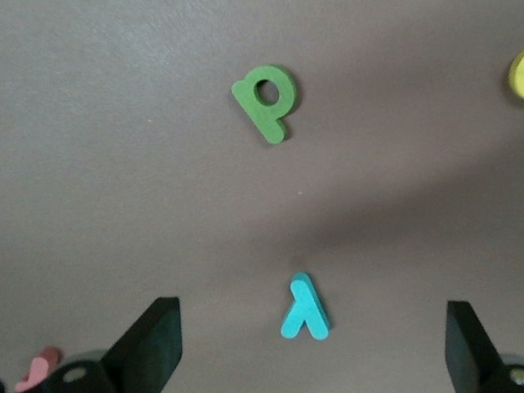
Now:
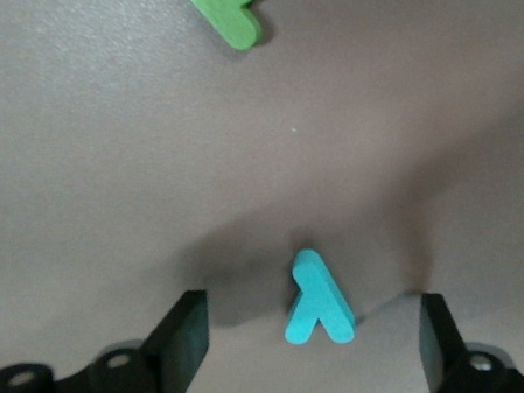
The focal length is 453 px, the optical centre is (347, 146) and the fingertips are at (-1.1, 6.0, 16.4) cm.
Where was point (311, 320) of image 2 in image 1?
[299, 322]
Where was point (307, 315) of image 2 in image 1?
[297, 318]
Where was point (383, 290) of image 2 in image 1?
[350, 303]
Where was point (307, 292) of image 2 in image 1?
[299, 301]
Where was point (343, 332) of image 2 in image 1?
[321, 332]
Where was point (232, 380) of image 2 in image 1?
[237, 364]
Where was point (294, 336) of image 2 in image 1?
[287, 332]
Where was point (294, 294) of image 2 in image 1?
[289, 302]
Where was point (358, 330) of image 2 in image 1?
[331, 331]
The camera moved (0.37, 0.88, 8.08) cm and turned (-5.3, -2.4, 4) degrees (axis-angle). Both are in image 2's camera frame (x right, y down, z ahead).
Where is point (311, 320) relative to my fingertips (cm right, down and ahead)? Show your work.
Match in image 1: (299, 322)
Lens distortion: small
Corrected for the turn = (299, 322) rotated by (5.3, 2.4, -4) degrees = (330, 277)
Shift in y = 277 − 320 = -43 px
Pixels from centre = 277 − 146 = 131 px
Depth = (focal length × move down − pixels from centre × move ahead) / shift = (453 × 0.88 − 131 × 8.08) / (-43) = (398.64 − 1058.48) / (-43) = -659.84 / (-43) = 15.3 cm
Right of the camera = (x − centre x) × depth / focal length = (311 − 347) × 15.3 / 453 = -1.2 cm
Down from the camera = (y − centre y) × depth / focal length = (320 − 146) × 15.3 / 453 = 5.9 cm
From the fingertips = (right, down, depth) − fingertips = (-1.2, 5.9, 15.3) − (-1.1, 6.0, 16.4) = (-0.1, -0.1, -1.1) cm
If I closed now, would that point be between the fingertips? yes
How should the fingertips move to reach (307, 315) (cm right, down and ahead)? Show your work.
Match in image 1: (297, 318)
Lens distortion: small
Corrected for the turn = (297, 318) rotated by (5.3, 2.4, -4) degrees = (328, 273)
Shift in y = 273 − 315 = -42 px
Pixels from centre = 273 − 146 = 127 px
Depth = (focal length × move down − pixels from centre × move ahead) / shift = (453 × 0.88 − 127 × 8.08) / (-42) = (398.64 − 1026.16) / (-42) = -627.52 / (-42) = 14.9 cm
Right of the camera = (x − centre x) × depth / focal length = (307 − 347) × 14.9 / 453 = -1.3 cm
Down from the camera = (y − centre y) × depth / focal length = (315 − 146) × 14.9 / 453 = 5.6 cm
From the fingertips = (right, down, depth) − fingertips = (-1.3, 5.6, 14.9) − (-1.1, 6.0, 16.4) = (-0.2, -0.4, -1.5) cm
If I closed now, would that point be between the fingertips? yes
